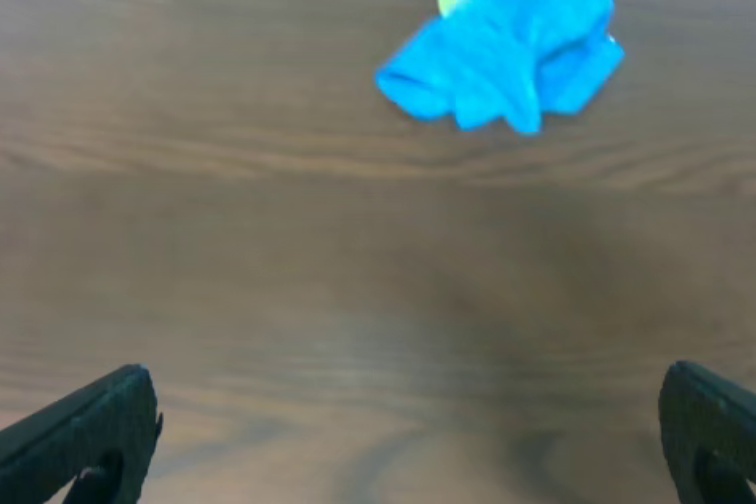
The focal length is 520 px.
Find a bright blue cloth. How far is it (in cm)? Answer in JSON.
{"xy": [512, 60], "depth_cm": 41.0}
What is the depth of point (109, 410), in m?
0.081
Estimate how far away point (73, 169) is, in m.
0.392
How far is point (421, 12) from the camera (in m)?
0.524
